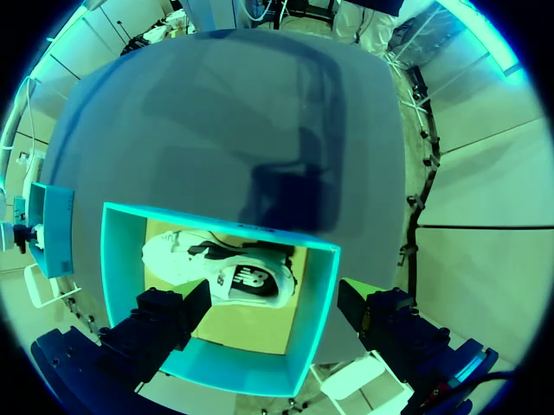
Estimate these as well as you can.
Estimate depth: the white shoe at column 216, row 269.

~0.243 m

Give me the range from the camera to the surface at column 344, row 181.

~0.366 m

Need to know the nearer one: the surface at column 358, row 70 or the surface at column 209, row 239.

the surface at column 209, row 239

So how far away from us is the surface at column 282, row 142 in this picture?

~0.363 m

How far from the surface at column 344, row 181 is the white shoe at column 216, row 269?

~0.298 m

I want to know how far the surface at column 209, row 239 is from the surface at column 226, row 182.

~0.119 m

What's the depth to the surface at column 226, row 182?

~0.354 m

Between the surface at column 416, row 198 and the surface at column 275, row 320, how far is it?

~1.326 m

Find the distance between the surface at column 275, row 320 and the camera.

~0.339 m

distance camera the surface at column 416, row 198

~1.070 m

